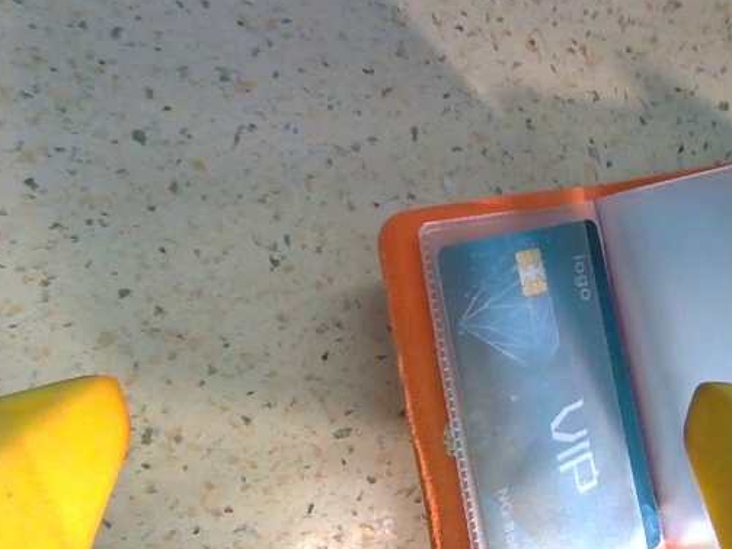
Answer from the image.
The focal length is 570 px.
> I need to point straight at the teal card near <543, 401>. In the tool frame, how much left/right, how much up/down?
3.2 centimetres to the right, 2.7 centimetres down
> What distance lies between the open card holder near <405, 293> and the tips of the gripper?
approx. 3.5 centimetres
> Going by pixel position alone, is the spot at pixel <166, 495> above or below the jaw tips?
below
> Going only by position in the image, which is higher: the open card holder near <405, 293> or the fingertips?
the open card holder near <405, 293>
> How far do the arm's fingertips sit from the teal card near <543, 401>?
approx. 5.1 centimetres
